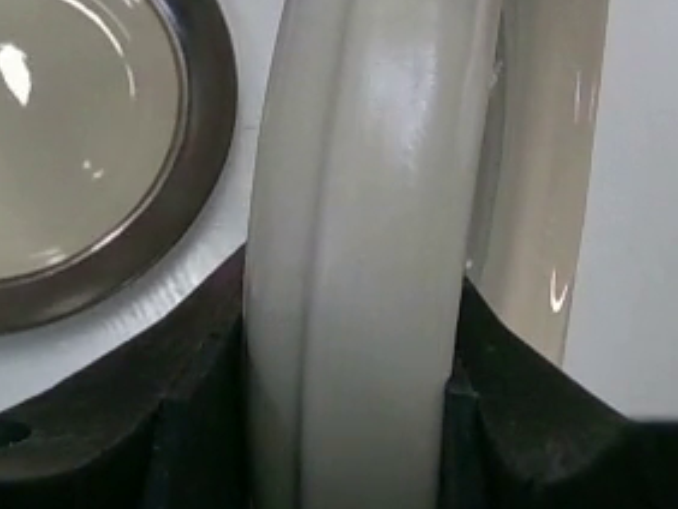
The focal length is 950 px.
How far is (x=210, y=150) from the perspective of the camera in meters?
0.44

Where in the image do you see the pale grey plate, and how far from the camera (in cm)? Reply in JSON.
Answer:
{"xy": [409, 32], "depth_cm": 8.9}

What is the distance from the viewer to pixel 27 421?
82 millimetres

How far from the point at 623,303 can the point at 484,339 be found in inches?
15.83

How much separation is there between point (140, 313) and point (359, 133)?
1.218ft

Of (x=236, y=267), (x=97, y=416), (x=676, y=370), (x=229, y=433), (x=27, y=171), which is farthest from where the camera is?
(x=676, y=370)

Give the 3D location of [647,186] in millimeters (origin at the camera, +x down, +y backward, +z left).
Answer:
(-36, -494, -164)

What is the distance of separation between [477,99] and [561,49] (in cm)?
12.6

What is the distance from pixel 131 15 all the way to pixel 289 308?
393 mm

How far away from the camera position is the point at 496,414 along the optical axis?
0.08 metres

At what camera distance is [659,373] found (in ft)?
1.57

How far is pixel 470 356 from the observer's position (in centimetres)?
9.6

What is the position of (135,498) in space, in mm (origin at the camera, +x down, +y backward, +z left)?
(17, -69, 14)

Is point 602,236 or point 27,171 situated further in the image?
point 602,236

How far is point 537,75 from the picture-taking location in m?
0.20

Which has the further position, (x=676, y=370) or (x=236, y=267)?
(x=676, y=370)

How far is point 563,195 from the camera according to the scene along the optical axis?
21.6 cm

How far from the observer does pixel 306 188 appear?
93 mm
